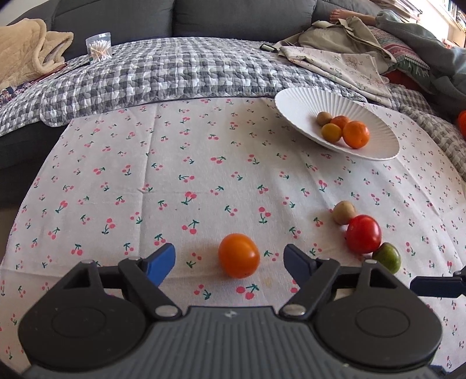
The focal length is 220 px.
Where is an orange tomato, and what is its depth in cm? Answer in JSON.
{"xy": [238, 254], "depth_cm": 15.4}
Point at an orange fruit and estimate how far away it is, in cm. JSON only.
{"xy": [356, 134], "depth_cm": 26.0}
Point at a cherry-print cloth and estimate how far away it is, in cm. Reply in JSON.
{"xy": [186, 174], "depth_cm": 24.1}
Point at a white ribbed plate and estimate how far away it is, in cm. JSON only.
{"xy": [300, 105], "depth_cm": 32.9}
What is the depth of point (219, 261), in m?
0.175
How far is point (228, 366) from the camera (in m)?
0.040
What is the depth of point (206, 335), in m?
0.051
